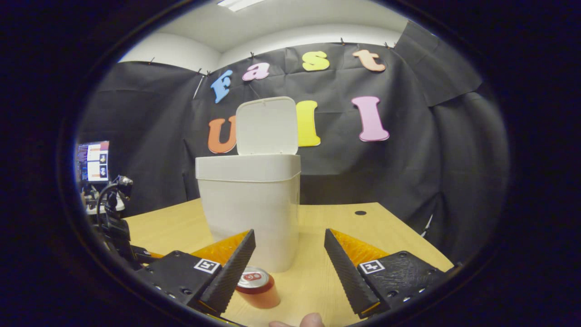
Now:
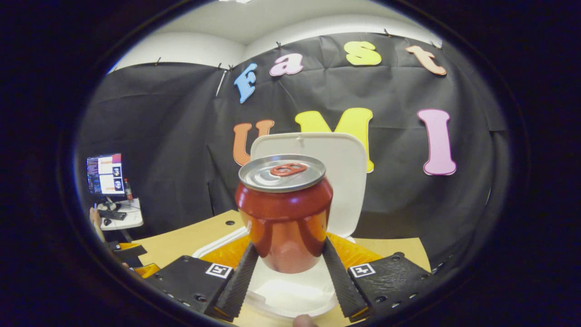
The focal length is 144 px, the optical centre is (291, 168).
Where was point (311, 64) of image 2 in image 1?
[275, 71]
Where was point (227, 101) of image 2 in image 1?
[203, 102]
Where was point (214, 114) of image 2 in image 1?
[192, 113]
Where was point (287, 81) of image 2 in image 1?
[255, 84]
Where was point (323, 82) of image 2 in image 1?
[283, 84]
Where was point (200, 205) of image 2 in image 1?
[176, 193]
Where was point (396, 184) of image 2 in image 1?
[339, 151]
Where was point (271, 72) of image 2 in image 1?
[243, 78]
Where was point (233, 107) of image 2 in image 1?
[209, 106]
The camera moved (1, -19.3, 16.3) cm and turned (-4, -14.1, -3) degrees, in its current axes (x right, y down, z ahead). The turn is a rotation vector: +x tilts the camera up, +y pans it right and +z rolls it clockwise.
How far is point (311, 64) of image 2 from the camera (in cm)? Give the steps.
In image 1: (275, 71)
Lens distortion: too large to triangulate
Depth ≈ 59.3 cm
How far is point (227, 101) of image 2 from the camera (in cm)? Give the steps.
In image 1: (203, 102)
Lens distortion: too large to triangulate
Depth ≈ 92.1 cm
